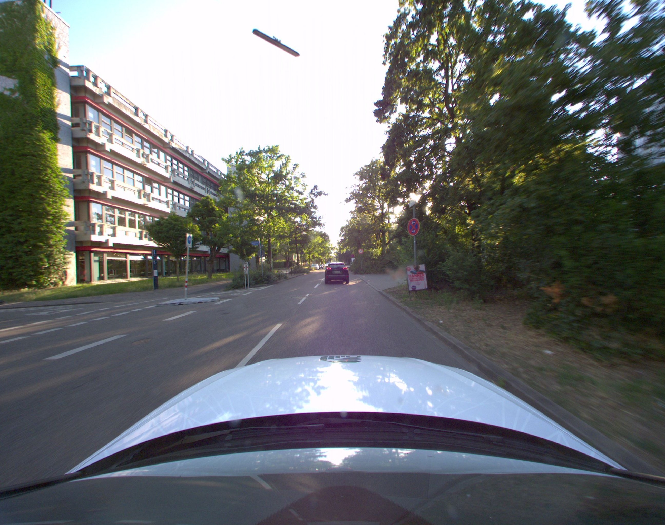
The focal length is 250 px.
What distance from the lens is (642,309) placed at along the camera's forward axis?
3.23 m

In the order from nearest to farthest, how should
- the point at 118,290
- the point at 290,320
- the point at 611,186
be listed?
the point at 611,186, the point at 290,320, the point at 118,290

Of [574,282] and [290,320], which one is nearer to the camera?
[574,282]

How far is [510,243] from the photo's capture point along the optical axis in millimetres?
6275

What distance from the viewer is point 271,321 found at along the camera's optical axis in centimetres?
679

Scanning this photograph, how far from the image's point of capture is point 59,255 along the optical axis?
1821 cm

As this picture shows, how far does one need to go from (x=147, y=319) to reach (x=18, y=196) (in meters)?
19.5

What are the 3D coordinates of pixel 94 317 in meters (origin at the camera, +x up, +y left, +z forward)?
(-1.97, 8.53, 8.76)

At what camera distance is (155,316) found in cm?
828

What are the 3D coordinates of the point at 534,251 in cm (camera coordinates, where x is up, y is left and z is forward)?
(19, -375, 473)

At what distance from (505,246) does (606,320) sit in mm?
4014

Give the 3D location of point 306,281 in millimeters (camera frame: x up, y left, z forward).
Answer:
(-1671, 2504, 20159)

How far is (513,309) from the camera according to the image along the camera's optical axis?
6084mm

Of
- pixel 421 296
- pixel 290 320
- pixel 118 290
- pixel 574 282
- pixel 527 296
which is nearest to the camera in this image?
pixel 574 282

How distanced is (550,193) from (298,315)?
6377 mm

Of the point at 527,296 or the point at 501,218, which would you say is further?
the point at 527,296

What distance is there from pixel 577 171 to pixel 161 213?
3603cm

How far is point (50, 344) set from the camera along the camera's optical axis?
560cm

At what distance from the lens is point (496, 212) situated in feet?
13.7

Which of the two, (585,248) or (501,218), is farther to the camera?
(501,218)

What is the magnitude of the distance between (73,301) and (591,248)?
22.3 metres

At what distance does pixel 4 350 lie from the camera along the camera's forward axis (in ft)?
17.8

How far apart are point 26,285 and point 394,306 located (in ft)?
83.1
